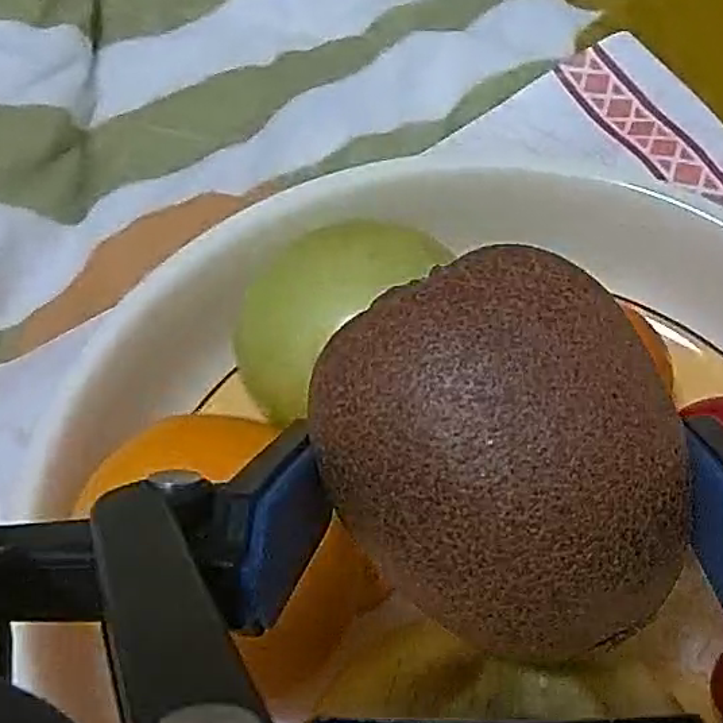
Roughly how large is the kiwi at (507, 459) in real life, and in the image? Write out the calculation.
True span ≈ 5.8 cm
Edge pixels: (419, 282), (601, 646)
Span in the image = √((601 - 419)² + (646 - 282)²) = 407 px
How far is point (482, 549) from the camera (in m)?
0.125
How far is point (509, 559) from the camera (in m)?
0.124
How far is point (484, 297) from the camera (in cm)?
14.0
